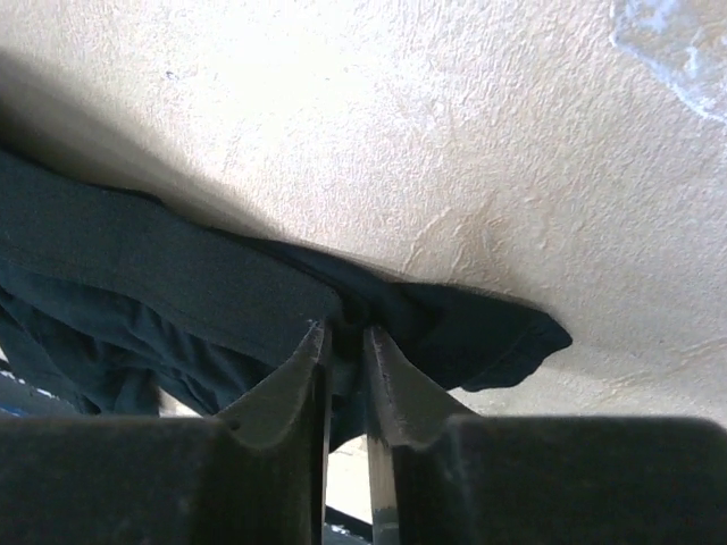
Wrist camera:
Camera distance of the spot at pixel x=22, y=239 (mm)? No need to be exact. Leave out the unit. 161
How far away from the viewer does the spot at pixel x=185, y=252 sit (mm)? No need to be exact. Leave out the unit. 151
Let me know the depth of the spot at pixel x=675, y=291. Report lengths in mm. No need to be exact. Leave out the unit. 109
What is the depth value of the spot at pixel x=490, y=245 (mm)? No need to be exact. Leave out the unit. 121
